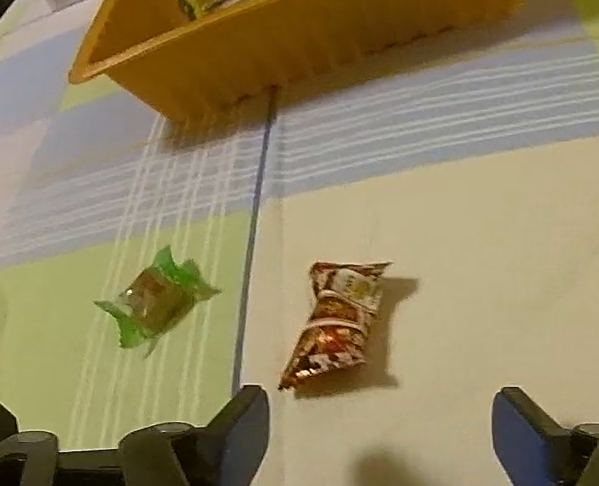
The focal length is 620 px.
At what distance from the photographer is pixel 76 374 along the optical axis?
267 mm

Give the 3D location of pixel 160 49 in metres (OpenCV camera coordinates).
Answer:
(-0.072, -0.097, 0.304)

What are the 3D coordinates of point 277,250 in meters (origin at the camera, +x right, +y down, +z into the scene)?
(-0.010, 0.003, 0.272)

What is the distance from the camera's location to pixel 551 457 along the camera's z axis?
93 millimetres

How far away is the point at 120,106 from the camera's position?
41.3cm

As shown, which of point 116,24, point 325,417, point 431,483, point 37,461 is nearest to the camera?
point 37,461

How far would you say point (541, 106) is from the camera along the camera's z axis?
0.270 meters

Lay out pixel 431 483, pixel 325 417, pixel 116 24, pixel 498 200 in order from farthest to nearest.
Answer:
pixel 116 24, pixel 498 200, pixel 325 417, pixel 431 483

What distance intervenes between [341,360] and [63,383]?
137mm

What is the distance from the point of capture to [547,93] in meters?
0.273

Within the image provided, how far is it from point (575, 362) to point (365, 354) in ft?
0.240

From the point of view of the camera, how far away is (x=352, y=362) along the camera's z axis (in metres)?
0.205

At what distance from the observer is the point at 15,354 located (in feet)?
0.954

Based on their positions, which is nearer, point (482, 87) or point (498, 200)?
point (498, 200)

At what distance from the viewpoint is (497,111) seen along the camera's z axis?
27.8cm

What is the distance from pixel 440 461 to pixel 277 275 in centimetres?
10.8

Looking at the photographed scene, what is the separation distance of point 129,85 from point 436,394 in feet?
0.780

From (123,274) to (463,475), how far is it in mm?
190

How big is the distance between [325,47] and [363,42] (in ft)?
0.069

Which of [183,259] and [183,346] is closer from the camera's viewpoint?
[183,346]

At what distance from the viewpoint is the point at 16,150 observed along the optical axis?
0.433 m

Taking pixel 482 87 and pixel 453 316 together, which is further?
pixel 482 87

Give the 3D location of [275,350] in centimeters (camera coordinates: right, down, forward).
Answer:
(-0.9, 4.0, 23.7)
